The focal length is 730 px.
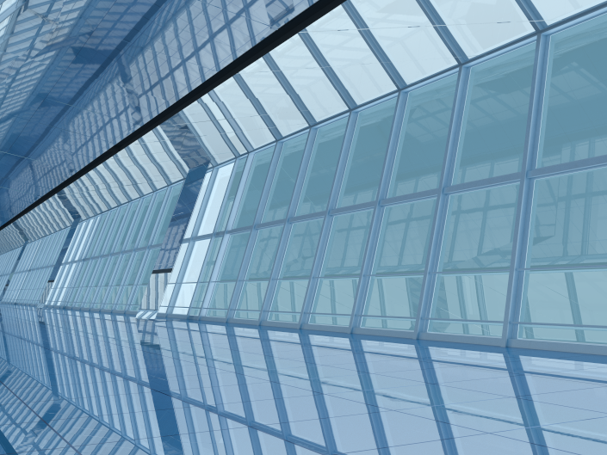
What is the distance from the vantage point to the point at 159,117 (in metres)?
13.4

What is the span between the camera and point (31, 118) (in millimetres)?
14347

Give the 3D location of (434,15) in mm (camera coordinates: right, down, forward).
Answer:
(1603, -2529, 8611)

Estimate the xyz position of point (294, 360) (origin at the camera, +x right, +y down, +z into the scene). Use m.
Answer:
(-0.08, 1.40, 8.92)

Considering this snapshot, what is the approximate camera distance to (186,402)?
19.4ft

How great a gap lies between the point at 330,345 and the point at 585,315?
4064cm

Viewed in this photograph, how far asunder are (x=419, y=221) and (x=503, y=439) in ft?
126

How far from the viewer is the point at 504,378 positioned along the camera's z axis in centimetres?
683

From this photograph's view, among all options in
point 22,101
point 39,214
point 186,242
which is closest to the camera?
point 22,101

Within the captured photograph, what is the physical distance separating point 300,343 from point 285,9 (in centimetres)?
550

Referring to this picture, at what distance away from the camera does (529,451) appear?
398 centimetres

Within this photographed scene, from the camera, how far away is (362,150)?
42.3 meters

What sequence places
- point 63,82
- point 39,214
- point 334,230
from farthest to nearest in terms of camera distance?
point 334,230 → point 39,214 → point 63,82

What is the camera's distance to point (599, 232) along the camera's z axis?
4893 centimetres

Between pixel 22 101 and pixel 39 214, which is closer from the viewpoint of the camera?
pixel 22 101

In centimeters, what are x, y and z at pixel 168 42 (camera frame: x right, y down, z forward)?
(-175, -231, 919)

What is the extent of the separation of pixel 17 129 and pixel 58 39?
6.33m

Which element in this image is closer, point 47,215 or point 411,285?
point 47,215

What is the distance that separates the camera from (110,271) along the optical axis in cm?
5469

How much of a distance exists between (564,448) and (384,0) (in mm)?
4921

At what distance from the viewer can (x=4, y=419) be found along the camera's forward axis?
17.7 feet

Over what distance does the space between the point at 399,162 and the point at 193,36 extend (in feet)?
114

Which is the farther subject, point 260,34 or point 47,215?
point 47,215
